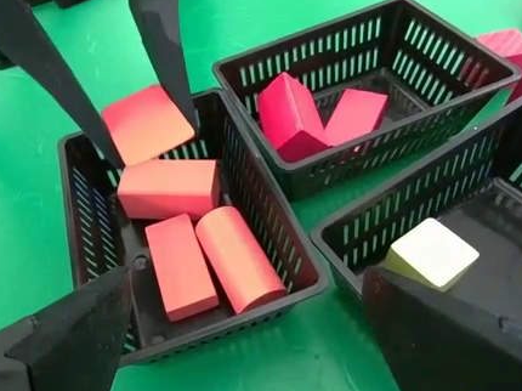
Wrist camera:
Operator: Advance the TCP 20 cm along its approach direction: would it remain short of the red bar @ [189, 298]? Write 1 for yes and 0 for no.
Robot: 0
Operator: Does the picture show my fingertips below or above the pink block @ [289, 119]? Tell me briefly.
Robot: In the picture, the fingertips are below the pink block @ [289, 119].
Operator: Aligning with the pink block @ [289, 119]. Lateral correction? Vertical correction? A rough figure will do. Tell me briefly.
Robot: Shift it 4 cm right and 3 cm up.
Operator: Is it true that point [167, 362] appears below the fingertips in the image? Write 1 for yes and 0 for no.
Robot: 1.
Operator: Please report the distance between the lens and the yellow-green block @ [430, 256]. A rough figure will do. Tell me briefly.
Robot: It's 19 cm away.
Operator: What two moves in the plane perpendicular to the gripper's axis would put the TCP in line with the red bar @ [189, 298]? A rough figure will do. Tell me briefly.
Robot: Move 2 cm left and 6 cm down.
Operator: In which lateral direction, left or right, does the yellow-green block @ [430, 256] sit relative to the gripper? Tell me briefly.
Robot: Right for the yellow-green block @ [430, 256].
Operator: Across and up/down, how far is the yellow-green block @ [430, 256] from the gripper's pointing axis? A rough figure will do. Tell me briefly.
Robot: Shift 10 cm right and 3 cm down.
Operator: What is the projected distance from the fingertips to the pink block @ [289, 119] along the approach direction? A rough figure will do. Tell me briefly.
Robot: 16 cm more.
